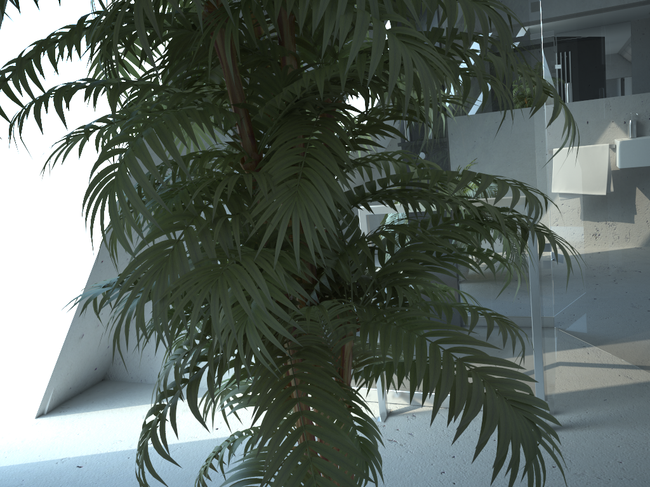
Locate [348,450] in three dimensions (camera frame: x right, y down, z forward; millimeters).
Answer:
(35, 310, 842)

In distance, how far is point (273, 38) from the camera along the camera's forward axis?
3.38 feet

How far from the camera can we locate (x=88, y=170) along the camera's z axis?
221 centimetres

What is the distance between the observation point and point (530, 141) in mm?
1975

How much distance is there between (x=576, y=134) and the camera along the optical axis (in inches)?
104

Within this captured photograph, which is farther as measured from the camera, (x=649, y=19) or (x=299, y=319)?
(x=649, y=19)

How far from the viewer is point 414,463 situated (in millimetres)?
1938

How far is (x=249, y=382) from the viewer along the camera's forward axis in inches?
50.9

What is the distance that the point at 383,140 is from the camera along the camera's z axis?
7.15 ft

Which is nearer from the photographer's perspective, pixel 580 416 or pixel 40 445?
pixel 580 416

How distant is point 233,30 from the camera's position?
793 mm

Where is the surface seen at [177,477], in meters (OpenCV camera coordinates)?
(-0.53, 0.84, 2.02)

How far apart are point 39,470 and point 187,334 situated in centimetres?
162

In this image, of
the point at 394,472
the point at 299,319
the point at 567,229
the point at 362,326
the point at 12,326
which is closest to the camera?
the point at 362,326

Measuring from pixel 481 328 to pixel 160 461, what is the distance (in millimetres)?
1328

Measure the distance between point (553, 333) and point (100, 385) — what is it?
240 centimetres

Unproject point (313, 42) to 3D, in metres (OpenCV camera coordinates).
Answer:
(-0.02, -0.36, 1.01)

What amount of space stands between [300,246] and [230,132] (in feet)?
5.31

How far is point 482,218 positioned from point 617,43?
171 centimetres

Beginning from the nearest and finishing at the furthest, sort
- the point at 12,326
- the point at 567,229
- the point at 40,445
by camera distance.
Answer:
the point at 40,445 < the point at 12,326 < the point at 567,229

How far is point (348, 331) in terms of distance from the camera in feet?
3.27

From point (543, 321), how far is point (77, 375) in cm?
216

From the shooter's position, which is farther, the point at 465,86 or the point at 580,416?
the point at 580,416
